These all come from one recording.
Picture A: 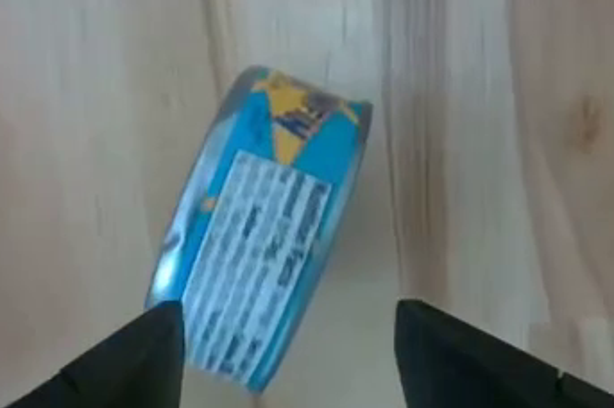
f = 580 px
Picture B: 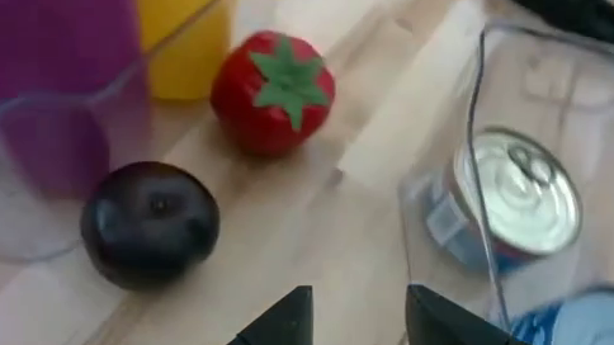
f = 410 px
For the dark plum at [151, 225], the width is 2 in.
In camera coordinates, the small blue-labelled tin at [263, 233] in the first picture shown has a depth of 5 in.
